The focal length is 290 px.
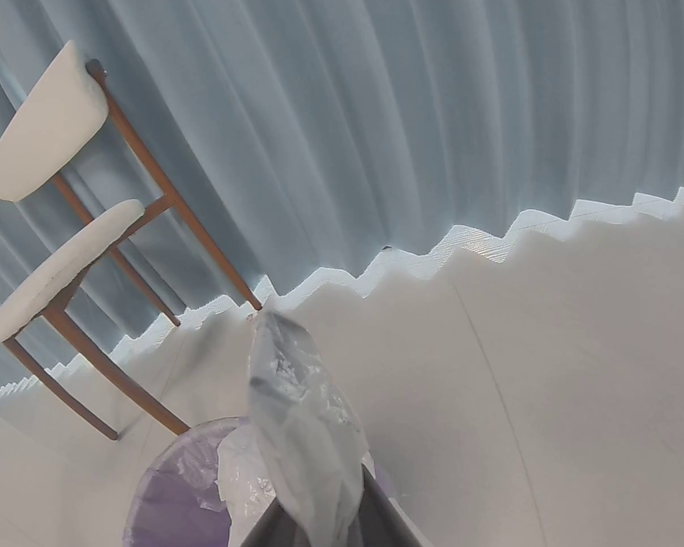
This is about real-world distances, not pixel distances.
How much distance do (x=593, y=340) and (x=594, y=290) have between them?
130mm

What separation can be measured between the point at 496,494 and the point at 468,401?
0.15m

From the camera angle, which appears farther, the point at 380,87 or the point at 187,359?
the point at 187,359

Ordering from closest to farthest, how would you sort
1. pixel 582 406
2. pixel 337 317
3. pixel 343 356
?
1. pixel 582 406
2. pixel 343 356
3. pixel 337 317

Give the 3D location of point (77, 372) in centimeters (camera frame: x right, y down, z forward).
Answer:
(-115.9, 38.7, 94.7)

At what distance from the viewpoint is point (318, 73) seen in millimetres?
544

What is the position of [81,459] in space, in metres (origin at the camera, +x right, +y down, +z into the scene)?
(-0.777, 0.516, 0.563)

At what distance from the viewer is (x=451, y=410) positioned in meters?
0.42

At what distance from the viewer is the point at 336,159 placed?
61.2 centimetres

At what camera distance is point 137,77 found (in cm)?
48.9

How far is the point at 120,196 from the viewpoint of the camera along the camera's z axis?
2.188ft

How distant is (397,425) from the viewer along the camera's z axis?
1.421ft

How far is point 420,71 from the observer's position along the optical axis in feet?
1.73

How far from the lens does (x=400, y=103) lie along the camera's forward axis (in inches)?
19.94

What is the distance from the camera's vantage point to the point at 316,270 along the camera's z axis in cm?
83.4

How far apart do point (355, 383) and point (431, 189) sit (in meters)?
0.44

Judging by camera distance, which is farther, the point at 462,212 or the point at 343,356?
the point at 462,212

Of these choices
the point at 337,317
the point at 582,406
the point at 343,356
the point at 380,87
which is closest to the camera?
the point at 582,406

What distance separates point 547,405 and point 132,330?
1183mm

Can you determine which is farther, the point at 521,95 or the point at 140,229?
the point at 140,229

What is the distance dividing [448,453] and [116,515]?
28.57 inches

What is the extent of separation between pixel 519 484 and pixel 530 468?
0.03 m

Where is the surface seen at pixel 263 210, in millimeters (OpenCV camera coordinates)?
(-184, -152, 686)
